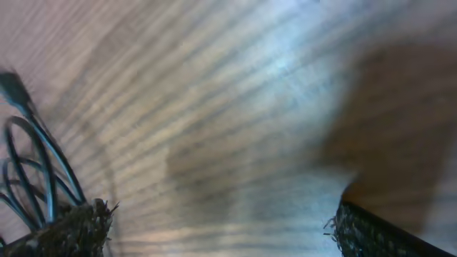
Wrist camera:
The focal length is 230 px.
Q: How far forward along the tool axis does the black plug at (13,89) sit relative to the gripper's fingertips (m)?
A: About 0.096 meters.
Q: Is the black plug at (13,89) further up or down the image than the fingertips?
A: Up.
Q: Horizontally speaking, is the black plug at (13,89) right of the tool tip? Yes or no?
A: No.
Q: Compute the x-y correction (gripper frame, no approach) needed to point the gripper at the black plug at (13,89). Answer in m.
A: 0.161 meters left; 0.025 meters up.
